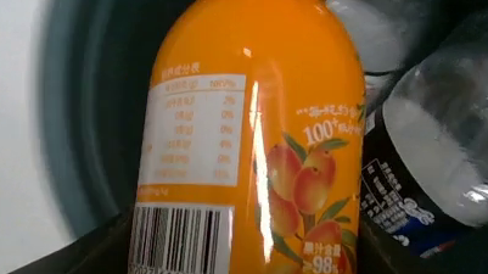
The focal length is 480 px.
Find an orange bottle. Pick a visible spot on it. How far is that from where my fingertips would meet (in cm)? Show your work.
Where the fingertips would meet: at (244, 218), depth ~ 14.9 cm
Orange bottle: at (246, 210), depth ~ 10.6 cm
Ahead = object depth - fingertip depth = 10.6 - 14.9 = -4.3 cm
Right of the fingertips ~ 0.2 cm
Down from the fingertips ~ -0.7 cm
Distance = sqrt(ahead**2 + right**2 + down**2) = sqrt((-4.3)**2 + 0.2**2 + (-0.7)**2) = 4.4 cm
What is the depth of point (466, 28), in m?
0.20
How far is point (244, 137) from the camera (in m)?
0.11
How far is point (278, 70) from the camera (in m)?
0.11
